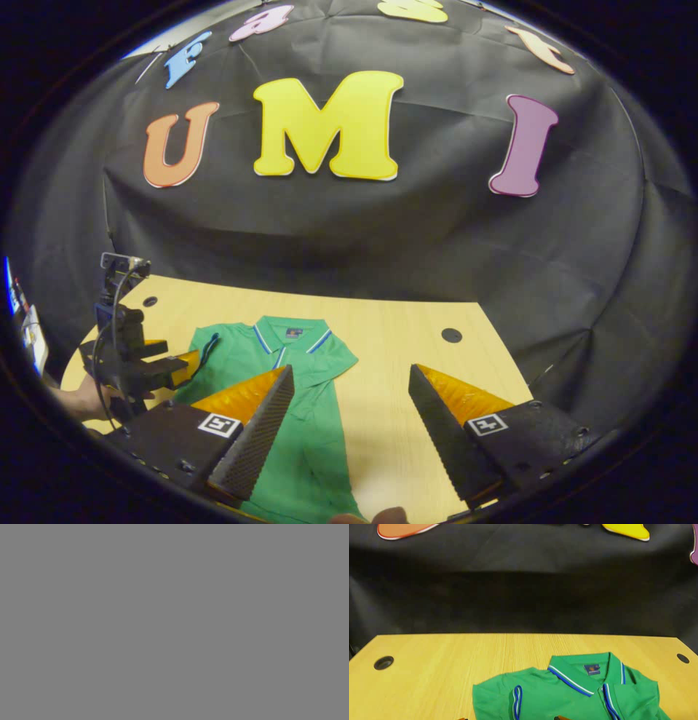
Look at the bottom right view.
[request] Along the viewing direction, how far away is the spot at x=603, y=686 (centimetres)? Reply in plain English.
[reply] It's about 22.5cm away.
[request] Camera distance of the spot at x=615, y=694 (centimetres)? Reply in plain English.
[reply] 20.8cm.
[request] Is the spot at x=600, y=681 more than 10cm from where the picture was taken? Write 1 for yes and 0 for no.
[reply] 1
